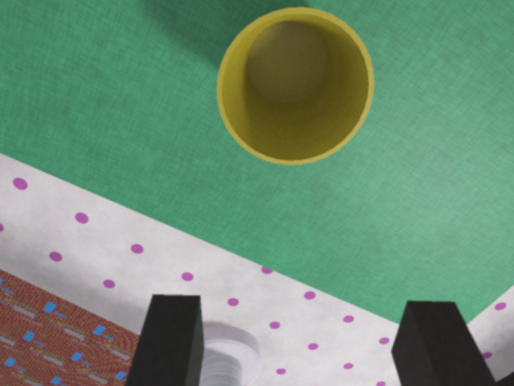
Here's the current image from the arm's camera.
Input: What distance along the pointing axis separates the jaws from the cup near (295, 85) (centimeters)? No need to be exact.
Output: Around 25 cm forward.
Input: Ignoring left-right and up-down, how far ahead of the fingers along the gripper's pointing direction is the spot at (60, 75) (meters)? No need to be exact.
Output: The spot at (60, 75) is 0.25 m ahead.
